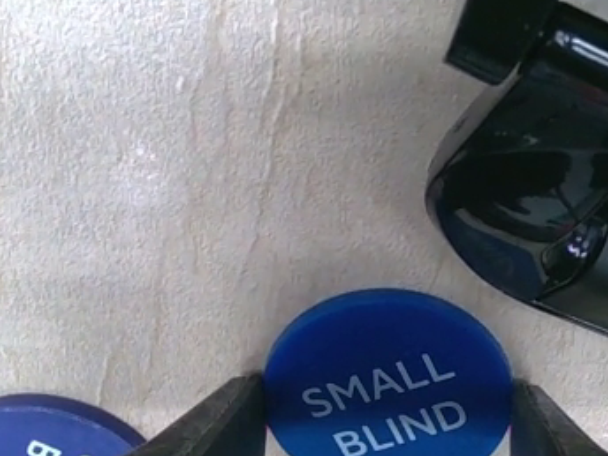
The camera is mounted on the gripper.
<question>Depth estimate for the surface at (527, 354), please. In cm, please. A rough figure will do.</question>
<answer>14</answer>
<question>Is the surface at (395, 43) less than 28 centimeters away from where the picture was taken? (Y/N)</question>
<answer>Y</answer>
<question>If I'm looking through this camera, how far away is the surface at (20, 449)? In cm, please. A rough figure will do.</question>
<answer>16</answer>
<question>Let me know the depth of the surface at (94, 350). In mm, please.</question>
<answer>153</answer>
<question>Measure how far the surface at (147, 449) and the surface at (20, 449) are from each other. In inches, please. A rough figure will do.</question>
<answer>3</answer>
